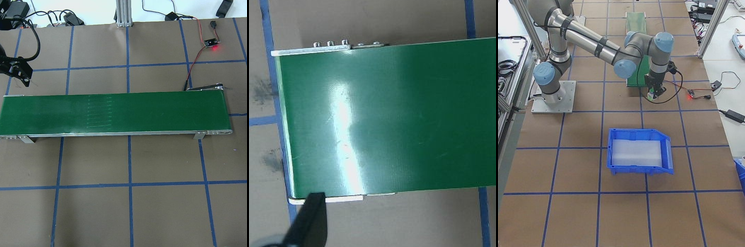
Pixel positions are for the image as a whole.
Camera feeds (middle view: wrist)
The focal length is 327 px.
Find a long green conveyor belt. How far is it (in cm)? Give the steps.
Position in the image: (453, 115)
Opposite edges: (447, 42), (460, 188)
Size in the image = √((460 - 447)² + (188 - 42)²) = 147 px
Actual size ≈ 14.9 cm
Distance from the camera = focal length · actual size / size in the image = 327 · 14.9 / 147 = 33.1 cm
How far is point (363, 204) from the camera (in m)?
0.412
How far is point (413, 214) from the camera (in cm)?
41.1
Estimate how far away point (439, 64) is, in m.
0.325
